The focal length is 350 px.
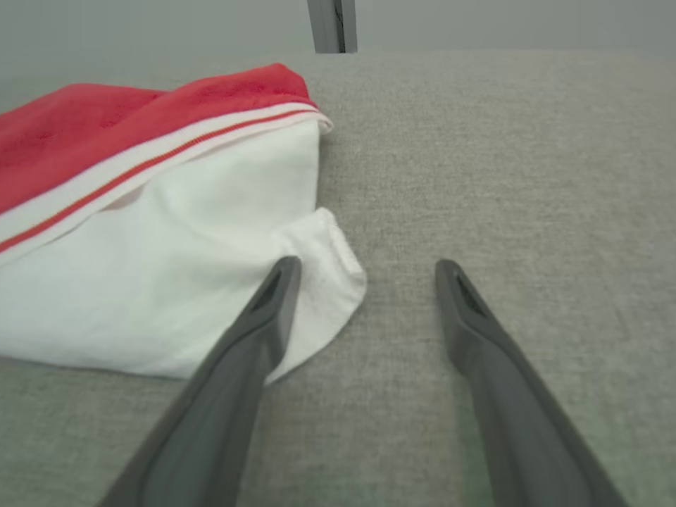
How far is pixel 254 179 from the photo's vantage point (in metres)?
0.118

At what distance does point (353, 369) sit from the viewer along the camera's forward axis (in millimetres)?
91

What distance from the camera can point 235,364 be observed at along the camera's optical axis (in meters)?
0.073

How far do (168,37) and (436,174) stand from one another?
1.848 feet

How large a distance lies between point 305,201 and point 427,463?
8.7cm

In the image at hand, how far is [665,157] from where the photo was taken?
0.430ft

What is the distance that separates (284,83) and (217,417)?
14.4cm

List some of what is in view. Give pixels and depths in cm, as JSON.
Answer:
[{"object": "garment", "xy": [98, 212], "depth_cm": 12.1}]

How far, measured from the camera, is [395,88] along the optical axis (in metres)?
0.189

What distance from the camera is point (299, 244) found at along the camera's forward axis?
0.111m

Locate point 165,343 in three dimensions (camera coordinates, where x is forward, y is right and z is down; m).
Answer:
(0.096, -0.046, 0.024)

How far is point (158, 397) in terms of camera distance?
0.095 meters

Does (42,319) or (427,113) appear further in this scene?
(427,113)

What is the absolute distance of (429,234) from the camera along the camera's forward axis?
0.381 feet

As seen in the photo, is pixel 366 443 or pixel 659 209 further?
pixel 659 209

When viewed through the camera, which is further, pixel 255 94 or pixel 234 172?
pixel 255 94

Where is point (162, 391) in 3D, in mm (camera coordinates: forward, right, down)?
(96, -47, 37)
